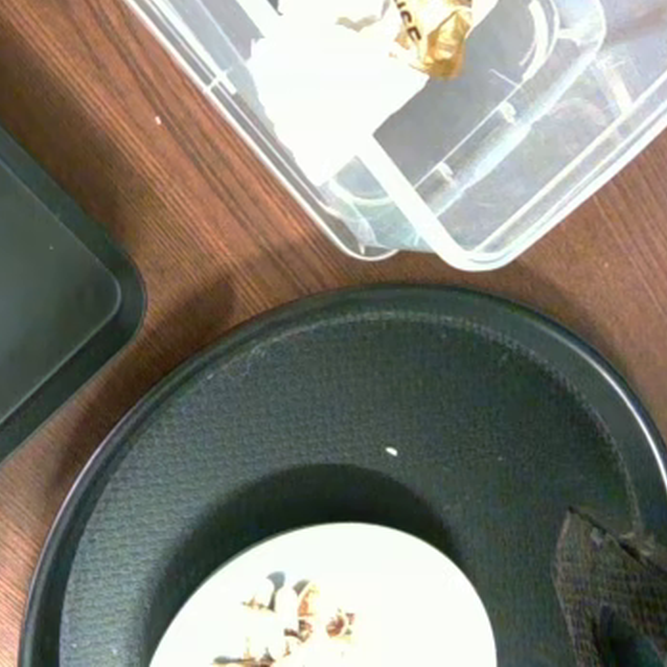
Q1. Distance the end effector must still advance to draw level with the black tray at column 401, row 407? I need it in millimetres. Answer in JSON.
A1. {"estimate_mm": 201}

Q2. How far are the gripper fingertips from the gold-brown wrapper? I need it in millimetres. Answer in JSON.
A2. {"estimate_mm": 250}

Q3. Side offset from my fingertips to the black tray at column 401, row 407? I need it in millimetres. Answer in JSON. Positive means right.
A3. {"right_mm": 74}

